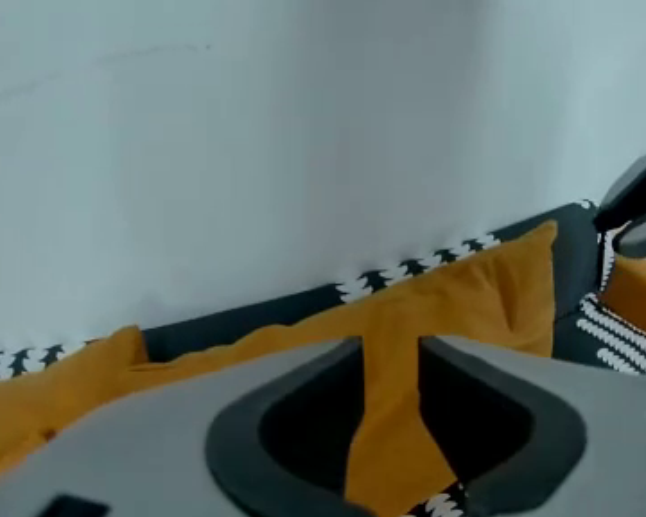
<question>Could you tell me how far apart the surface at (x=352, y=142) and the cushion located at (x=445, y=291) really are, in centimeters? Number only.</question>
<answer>20.3</answer>
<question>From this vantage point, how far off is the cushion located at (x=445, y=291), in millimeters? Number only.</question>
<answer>284</answer>
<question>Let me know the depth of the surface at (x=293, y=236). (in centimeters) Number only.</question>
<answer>35.0</answer>
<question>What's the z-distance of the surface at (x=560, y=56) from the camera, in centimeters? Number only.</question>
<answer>27.2</answer>
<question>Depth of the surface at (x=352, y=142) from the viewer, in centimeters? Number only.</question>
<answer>29.5</answer>
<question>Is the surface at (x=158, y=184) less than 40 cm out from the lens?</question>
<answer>yes</answer>
